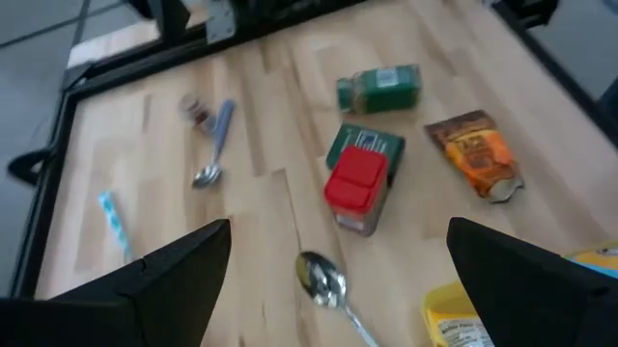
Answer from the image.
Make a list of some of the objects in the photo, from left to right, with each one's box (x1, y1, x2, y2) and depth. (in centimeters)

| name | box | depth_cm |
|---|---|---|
| blue striped straw | [98, 191, 133, 261] | 44.4 |
| small glass bottle | [179, 94, 216, 135] | 43.6 |
| metal spoon | [192, 99, 235, 189] | 42.7 |
| metal spoon | [295, 252, 379, 347] | 32.1 |
| red spice container | [324, 146, 388, 236] | 29.1 |
| dark green box | [326, 123, 406, 187] | 36.6 |
| green spice jar | [337, 65, 422, 114] | 38.8 |
| yellow container | [421, 281, 477, 347] | 26.3 |
| orange snack bag | [425, 110, 523, 202] | 36.6 |

